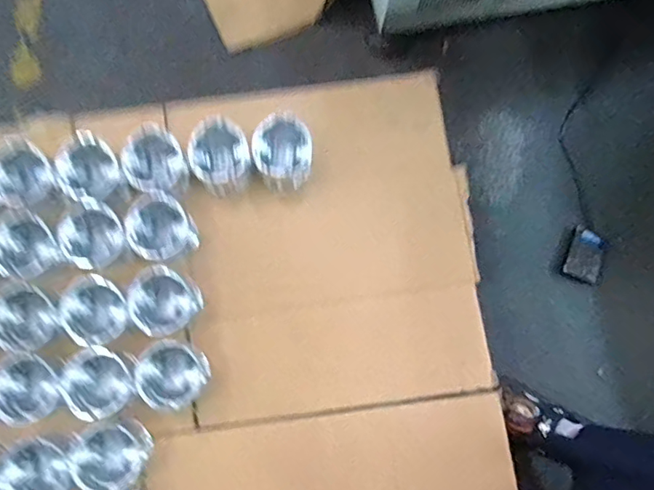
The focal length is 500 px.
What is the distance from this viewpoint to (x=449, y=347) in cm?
80.6

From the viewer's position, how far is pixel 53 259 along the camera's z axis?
745 millimetres

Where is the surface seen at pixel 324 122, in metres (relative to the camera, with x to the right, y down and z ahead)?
(-0.004, -0.209, 0.860)

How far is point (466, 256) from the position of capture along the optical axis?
838 mm

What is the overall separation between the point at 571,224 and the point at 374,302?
536 mm

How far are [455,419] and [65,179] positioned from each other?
0.70 metres

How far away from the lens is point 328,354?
2.618 feet

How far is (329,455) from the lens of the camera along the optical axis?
2.561ft

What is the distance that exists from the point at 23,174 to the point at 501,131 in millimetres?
923

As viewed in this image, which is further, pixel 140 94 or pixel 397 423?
pixel 140 94

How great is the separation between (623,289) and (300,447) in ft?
2.40

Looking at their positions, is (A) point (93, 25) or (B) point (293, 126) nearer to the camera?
(B) point (293, 126)

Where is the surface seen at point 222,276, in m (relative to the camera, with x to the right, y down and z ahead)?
(-0.170, 0.052, 0.817)

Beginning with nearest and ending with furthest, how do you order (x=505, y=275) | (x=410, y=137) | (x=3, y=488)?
(x=3, y=488)
(x=410, y=137)
(x=505, y=275)

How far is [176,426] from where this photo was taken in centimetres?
77.6

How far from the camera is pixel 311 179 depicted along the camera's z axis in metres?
0.84

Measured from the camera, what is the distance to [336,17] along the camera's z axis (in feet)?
3.64

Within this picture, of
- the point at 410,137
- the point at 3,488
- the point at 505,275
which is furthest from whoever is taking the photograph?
the point at 505,275

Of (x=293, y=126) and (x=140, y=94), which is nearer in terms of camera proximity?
(x=293, y=126)

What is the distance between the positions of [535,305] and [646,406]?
264 millimetres

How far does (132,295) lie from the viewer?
73.1cm

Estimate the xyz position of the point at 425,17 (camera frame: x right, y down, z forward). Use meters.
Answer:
(0.204, -0.474, 1.059)

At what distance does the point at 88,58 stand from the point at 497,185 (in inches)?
37.79
